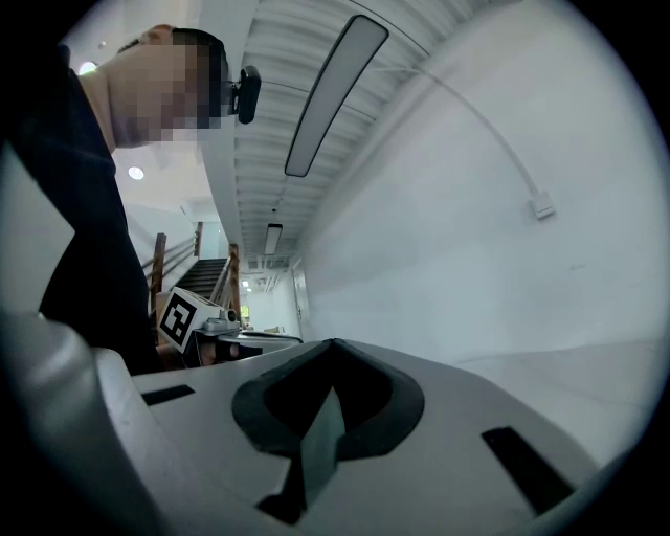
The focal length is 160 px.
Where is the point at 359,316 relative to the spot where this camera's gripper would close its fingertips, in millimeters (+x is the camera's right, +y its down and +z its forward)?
(247, 486, 1428)

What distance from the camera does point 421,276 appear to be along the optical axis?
0.896 m

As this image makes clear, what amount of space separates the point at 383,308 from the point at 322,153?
1.596 meters

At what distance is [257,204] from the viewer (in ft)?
6.990

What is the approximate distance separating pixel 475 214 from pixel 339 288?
1.546 metres

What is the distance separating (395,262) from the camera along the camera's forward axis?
108.7 centimetres

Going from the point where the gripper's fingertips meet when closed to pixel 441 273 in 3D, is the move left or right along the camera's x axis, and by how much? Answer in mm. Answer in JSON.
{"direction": "right", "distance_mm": 585}

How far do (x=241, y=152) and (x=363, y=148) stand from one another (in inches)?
46.14

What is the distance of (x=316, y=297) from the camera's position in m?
2.683

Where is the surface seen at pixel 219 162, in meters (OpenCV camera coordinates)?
(-0.982, -0.848, 1.023)

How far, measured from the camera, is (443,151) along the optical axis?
2.180 feet

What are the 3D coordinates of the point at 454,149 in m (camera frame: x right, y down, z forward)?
(0.623, -0.597, 0.603)

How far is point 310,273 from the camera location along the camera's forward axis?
2.939m

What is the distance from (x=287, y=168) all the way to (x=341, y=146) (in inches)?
25.51

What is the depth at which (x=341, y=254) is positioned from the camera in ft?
5.864

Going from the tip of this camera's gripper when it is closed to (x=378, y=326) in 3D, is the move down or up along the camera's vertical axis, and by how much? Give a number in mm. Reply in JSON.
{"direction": "down", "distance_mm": 486}

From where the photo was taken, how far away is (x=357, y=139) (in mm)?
1304

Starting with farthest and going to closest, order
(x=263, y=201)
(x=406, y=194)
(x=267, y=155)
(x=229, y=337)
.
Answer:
1. (x=263, y=201)
2. (x=267, y=155)
3. (x=406, y=194)
4. (x=229, y=337)

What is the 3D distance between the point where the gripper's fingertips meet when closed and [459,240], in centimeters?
86.0

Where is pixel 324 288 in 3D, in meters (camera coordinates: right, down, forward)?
(-0.177, 0.381, 2.354)

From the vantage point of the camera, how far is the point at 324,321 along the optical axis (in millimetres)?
2470

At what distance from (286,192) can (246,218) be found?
3.163ft

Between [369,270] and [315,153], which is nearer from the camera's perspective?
[315,153]

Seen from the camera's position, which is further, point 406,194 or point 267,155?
point 267,155

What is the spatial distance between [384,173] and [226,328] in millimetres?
1310

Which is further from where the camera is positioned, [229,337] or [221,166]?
[221,166]

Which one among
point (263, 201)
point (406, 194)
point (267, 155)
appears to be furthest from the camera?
point (263, 201)
